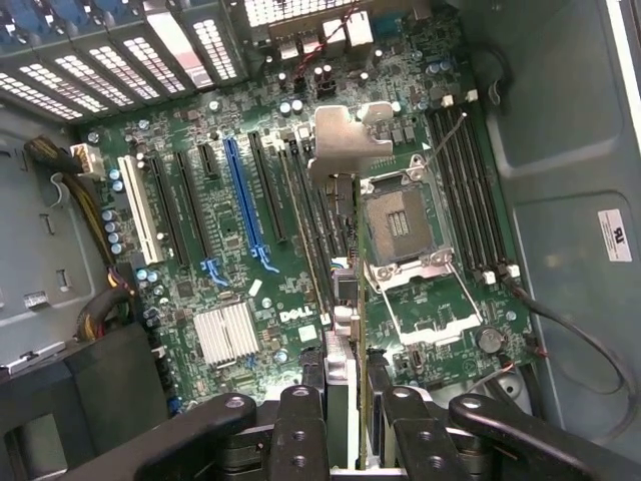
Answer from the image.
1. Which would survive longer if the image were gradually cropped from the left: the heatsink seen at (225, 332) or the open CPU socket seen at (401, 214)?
the open CPU socket
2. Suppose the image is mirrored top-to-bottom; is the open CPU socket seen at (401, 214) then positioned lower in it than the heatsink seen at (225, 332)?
yes
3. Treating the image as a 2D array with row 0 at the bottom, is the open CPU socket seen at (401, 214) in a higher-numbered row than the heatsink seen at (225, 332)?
yes
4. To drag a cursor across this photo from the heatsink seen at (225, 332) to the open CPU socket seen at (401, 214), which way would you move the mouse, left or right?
right
